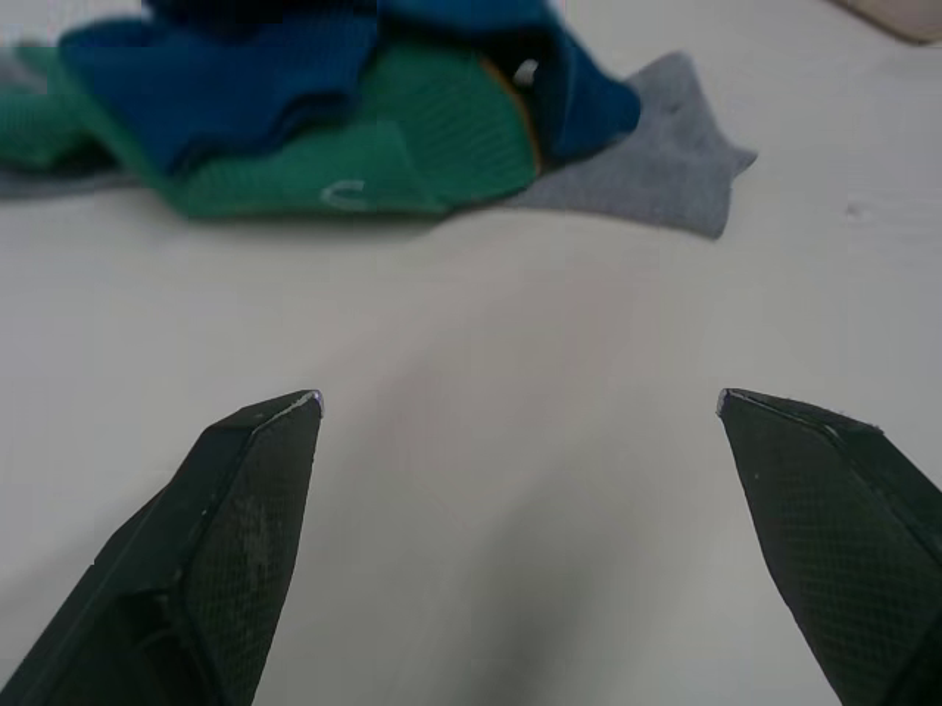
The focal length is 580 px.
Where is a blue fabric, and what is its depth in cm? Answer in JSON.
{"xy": [197, 94], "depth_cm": 16.9}
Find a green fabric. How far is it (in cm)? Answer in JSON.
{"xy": [436, 138], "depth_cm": 19.9}
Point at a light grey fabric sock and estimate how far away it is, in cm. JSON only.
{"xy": [668, 175], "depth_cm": 24.7}
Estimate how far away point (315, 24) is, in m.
0.189
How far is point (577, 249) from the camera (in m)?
0.229
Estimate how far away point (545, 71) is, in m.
0.210
